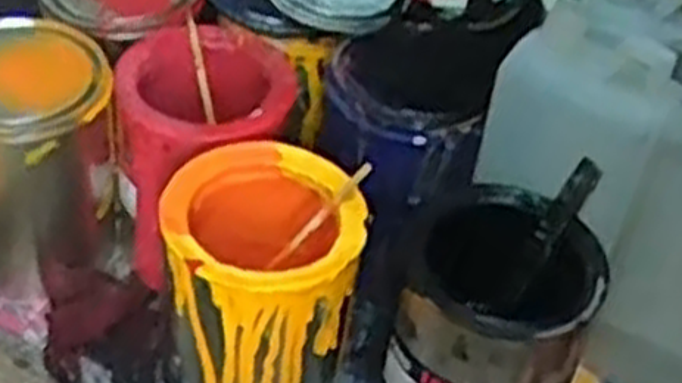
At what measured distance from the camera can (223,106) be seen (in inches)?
28.36

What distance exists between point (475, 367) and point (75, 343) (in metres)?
0.265

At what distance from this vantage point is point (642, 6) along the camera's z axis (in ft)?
2.218

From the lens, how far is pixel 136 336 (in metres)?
0.699

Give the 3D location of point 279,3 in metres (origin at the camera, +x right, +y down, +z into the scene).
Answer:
(-0.038, -0.117, 0.707)

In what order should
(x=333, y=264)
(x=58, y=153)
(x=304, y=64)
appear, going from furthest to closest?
(x=304, y=64) > (x=58, y=153) > (x=333, y=264)

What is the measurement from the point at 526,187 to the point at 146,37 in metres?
0.247

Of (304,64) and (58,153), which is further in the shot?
(304,64)

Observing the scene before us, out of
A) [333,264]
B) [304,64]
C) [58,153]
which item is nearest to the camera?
[333,264]

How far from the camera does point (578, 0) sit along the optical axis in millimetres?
648

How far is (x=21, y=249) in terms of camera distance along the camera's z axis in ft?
2.381

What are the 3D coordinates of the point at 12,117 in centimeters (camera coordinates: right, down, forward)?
(-18.5, -4.2, 63.8)

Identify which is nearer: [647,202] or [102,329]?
[647,202]

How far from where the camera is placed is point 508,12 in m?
0.734

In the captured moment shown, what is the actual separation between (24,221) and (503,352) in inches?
11.94

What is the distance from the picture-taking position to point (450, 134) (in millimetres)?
670

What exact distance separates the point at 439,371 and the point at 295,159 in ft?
0.465

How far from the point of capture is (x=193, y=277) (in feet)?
1.902

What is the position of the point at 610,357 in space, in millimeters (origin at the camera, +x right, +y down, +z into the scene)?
(164, 101, 706)

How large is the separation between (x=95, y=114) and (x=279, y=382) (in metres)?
0.186

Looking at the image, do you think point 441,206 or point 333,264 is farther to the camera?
point 441,206

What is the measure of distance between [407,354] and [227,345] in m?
0.095

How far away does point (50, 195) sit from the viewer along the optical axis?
679 millimetres
